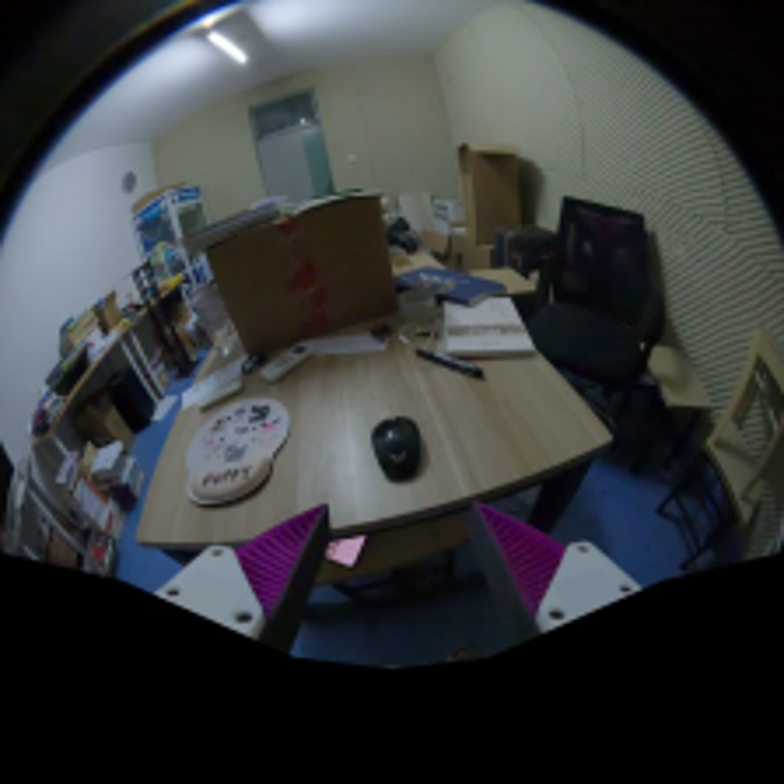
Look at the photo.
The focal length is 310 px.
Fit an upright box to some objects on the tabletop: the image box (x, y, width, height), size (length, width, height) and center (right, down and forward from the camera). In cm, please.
black computer mouse: [371, 416, 49, 64], [7.6, 6.9, 3.9], [0.9, 7.5, 40.9] cm

